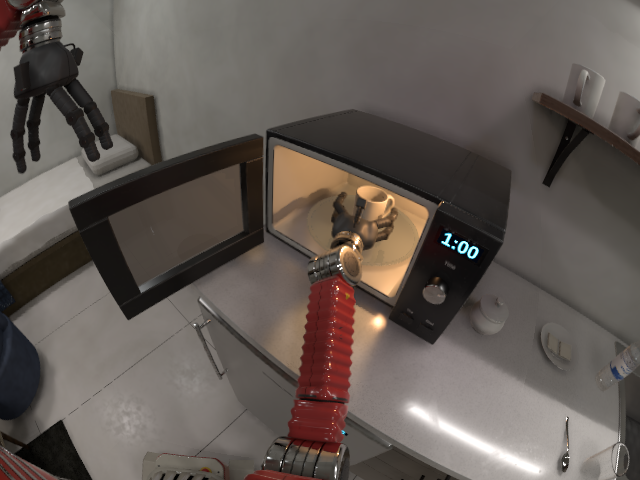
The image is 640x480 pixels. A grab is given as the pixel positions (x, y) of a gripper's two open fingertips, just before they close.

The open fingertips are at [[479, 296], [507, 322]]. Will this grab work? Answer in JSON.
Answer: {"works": true}

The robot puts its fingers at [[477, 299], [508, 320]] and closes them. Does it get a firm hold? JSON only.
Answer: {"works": true}

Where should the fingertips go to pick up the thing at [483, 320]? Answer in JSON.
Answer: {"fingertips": [[478, 297], [507, 322]]}

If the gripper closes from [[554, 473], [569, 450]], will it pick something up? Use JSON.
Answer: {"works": true}

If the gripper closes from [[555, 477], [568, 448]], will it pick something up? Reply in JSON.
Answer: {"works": true}

